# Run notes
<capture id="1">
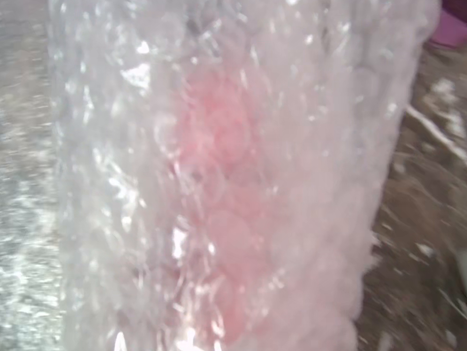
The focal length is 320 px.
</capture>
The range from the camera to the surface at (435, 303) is 201 mm.
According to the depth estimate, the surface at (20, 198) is 197 mm from the camera.
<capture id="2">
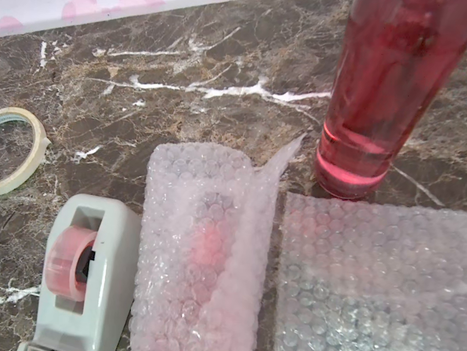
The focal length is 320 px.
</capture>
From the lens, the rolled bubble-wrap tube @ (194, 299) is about 171 mm away.
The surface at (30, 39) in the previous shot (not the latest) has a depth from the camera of 241 mm.
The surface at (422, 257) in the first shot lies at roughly 211 mm from the camera.
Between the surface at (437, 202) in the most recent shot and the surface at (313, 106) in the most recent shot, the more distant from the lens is the surface at (313, 106) in the most recent shot.
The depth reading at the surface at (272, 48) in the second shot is 341 mm.
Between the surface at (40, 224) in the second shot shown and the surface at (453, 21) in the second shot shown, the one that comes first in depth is the surface at (453, 21) in the second shot shown.
